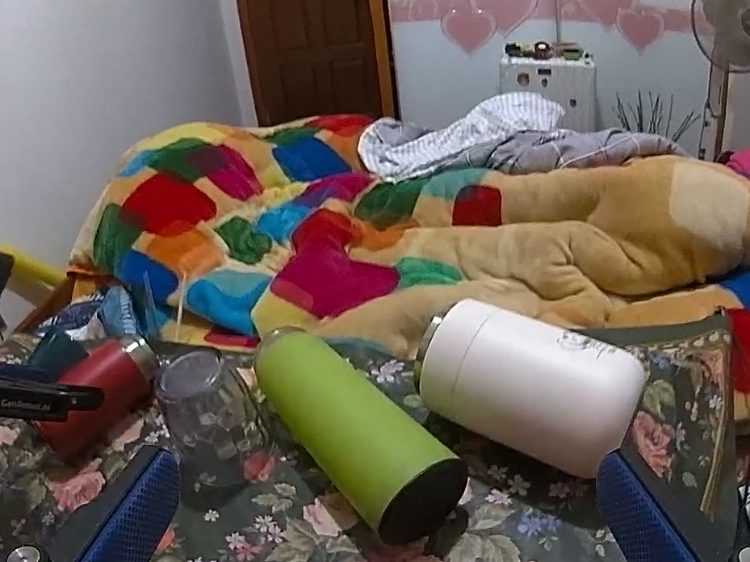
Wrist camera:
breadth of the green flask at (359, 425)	6.4 centimeters
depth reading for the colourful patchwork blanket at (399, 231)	78.1 centimeters
